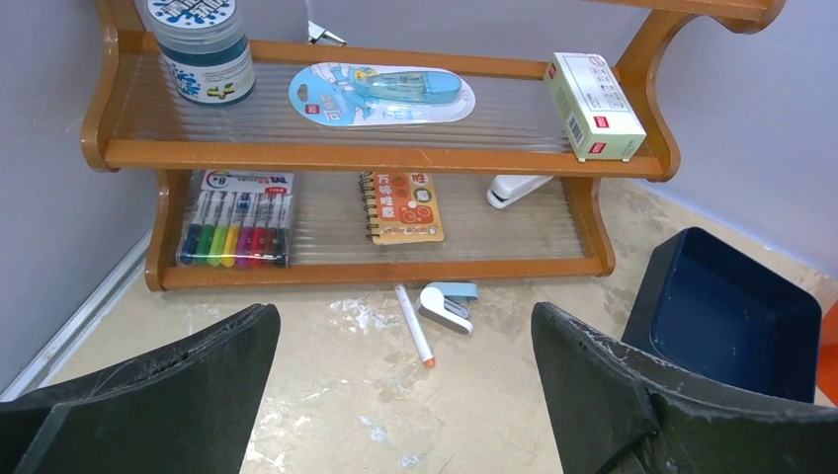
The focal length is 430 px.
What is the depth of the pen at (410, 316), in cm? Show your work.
Real size ≈ 9.4 cm
Endpoints: (397, 283), (431, 367)
Size in the image = sqrt((431 - 397)^2 + (367 - 283)^2) = 91 px
Distance = focal length * real size / size in the image = 430 * 9.4 / 91 = 44.4 cm
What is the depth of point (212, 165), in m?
0.321
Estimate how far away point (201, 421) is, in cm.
9.6
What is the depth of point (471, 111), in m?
0.396
